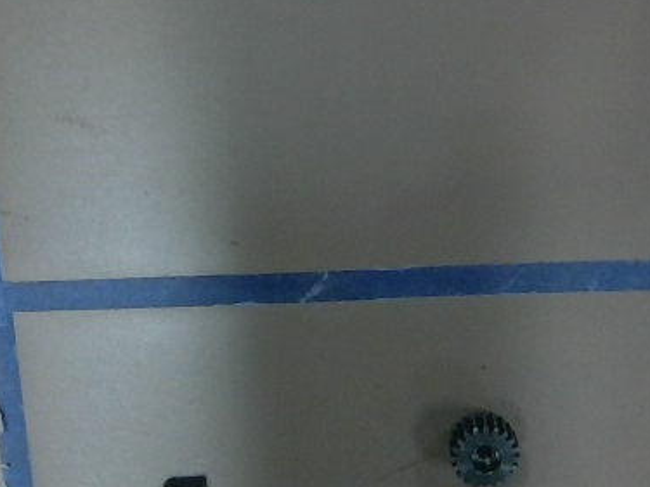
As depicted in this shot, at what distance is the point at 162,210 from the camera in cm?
25.5

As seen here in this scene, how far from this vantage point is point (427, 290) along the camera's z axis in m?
0.253

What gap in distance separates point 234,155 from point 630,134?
0.395 feet

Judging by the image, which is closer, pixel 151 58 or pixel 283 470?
pixel 151 58

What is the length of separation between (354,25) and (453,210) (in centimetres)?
6.4

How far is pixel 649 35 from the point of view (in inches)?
8.96

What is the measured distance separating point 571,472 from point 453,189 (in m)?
0.102

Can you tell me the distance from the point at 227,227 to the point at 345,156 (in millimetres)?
43

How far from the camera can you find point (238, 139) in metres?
0.248

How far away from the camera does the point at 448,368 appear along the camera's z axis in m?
0.258

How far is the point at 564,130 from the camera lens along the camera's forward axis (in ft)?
0.776

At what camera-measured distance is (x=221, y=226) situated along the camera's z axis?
0.836 ft

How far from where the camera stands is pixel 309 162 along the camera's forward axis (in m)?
0.247

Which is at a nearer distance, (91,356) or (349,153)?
(349,153)

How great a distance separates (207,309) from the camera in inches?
10.30

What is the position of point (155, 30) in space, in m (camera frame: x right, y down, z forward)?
(-0.051, -0.064, 0.242)

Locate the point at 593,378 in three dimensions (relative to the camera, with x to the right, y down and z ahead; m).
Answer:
(0.086, 0.043, 0.254)

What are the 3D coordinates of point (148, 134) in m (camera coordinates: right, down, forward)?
(-0.054, -0.034, 0.250)

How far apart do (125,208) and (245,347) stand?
0.190 feet

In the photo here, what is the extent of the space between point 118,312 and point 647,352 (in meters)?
0.169
